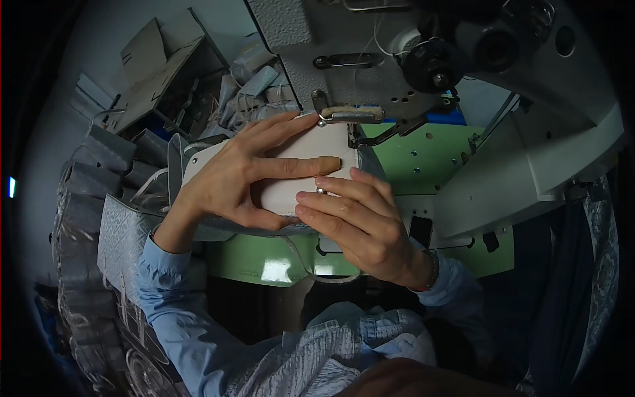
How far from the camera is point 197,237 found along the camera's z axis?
500 mm

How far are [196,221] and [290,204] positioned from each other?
11.5 cm

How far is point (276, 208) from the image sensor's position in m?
0.212

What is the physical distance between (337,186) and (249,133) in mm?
111

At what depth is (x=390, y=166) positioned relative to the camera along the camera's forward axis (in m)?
0.662

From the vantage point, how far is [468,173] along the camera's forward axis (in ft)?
1.181

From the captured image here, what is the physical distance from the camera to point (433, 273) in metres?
0.224

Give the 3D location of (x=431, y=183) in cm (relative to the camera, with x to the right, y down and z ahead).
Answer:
(37.5, -5.1, 62.7)

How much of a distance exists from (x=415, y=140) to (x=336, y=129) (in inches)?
23.45

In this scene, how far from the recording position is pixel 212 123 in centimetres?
182.6

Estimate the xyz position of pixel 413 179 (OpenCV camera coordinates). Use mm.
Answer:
(308, -64, 641)

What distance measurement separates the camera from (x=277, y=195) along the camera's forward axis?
21.3 cm

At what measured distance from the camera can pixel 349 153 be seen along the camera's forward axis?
7.73 inches

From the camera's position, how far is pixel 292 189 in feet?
0.697

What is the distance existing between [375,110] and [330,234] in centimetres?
10.5

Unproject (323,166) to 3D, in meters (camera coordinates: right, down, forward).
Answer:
(0.000, -0.029, 0.188)
